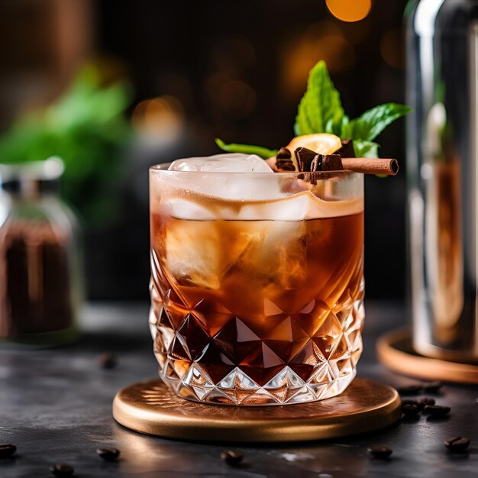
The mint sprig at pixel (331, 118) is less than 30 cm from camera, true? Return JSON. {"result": false}
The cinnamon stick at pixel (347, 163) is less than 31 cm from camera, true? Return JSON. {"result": false}
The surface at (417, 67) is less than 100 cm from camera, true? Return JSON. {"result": true}
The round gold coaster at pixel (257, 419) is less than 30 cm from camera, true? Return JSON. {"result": false}
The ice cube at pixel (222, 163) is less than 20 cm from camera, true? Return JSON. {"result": false}
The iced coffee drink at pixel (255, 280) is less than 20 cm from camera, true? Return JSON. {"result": false}
